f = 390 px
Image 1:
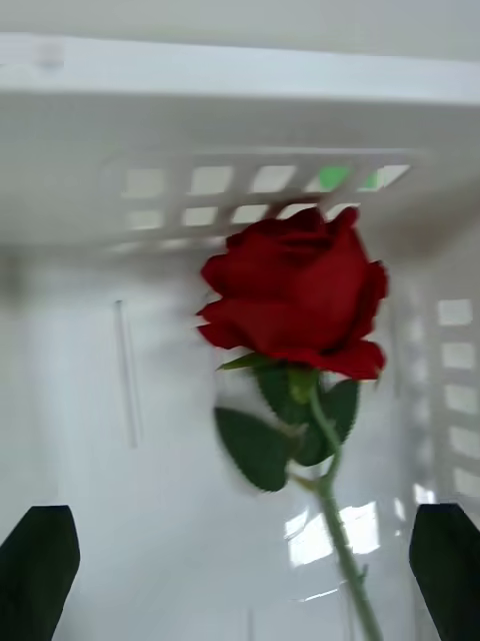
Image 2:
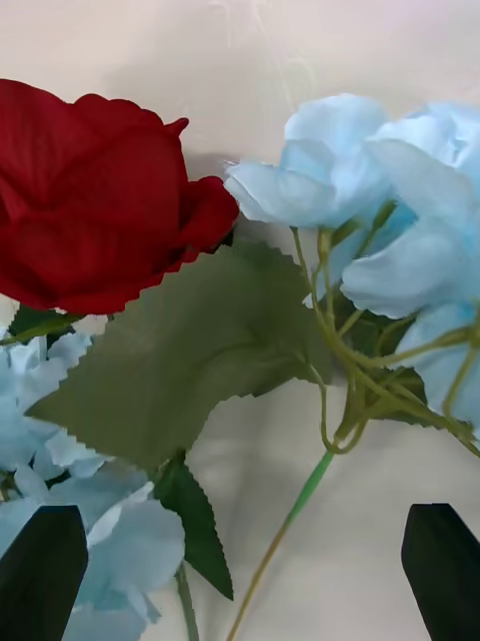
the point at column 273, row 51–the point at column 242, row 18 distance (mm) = 17
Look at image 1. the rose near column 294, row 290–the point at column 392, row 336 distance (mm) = 101
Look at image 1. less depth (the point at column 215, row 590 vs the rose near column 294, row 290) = rose near column 294, row 290
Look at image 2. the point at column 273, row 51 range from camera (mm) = 147
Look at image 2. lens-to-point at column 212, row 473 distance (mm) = 196
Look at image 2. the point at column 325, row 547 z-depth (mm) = 187
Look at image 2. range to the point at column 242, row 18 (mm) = 146
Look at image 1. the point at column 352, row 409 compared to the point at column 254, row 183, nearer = point at column 254, row 183
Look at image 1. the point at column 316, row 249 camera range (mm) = 177
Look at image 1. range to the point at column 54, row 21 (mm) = 202
